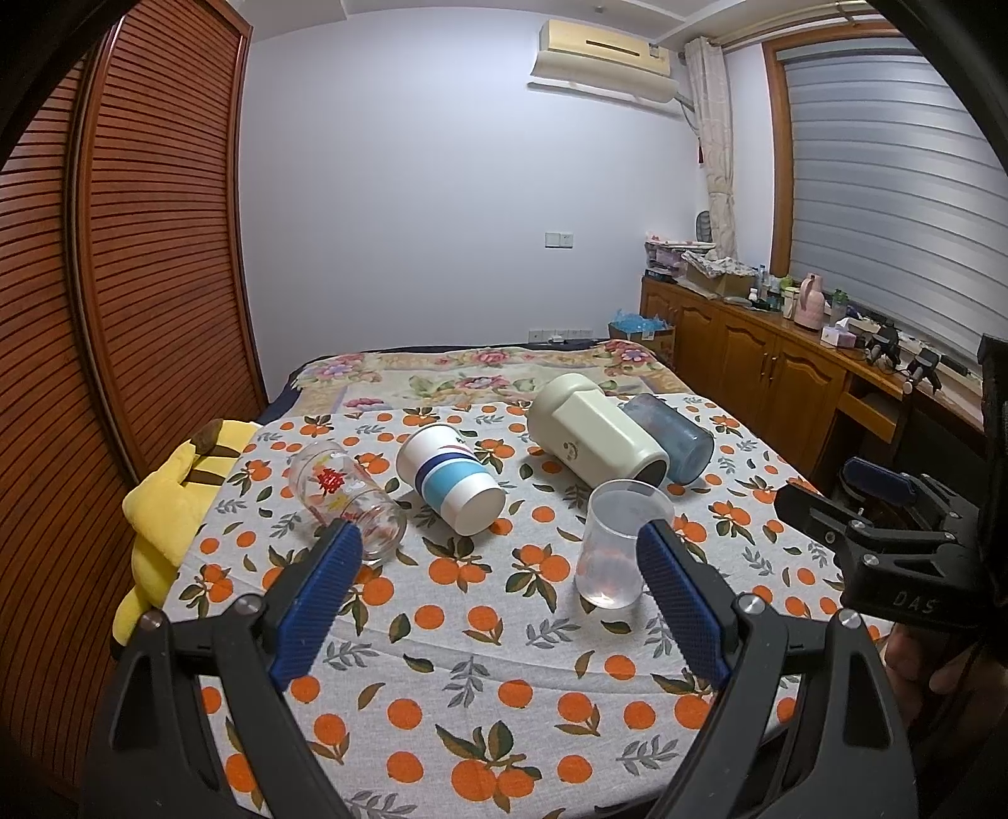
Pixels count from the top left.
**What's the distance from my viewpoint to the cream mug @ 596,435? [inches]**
13.3

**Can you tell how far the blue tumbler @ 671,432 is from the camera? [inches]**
14.5

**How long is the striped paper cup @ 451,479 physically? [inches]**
4.0

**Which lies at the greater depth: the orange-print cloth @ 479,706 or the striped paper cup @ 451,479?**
striped paper cup

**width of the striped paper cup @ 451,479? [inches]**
2.2

